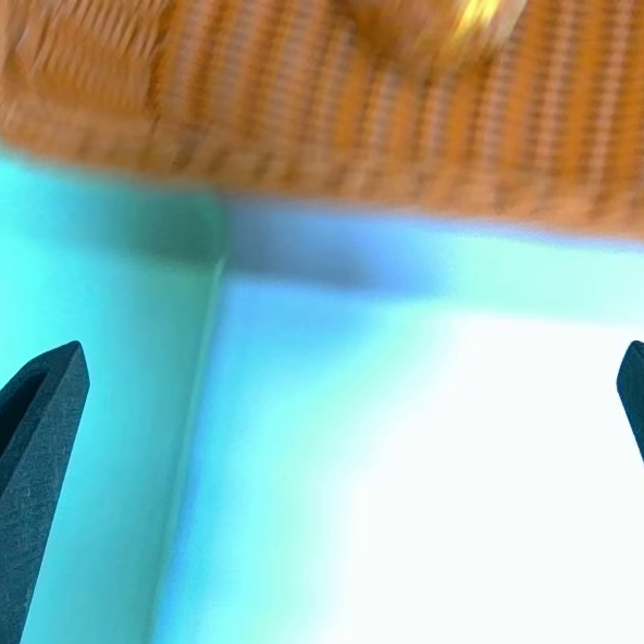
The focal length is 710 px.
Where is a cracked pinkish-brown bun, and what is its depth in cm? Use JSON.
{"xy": [436, 34], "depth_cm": 27.4}
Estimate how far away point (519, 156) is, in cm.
29.5
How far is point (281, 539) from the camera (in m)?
0.293
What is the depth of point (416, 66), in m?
0.294
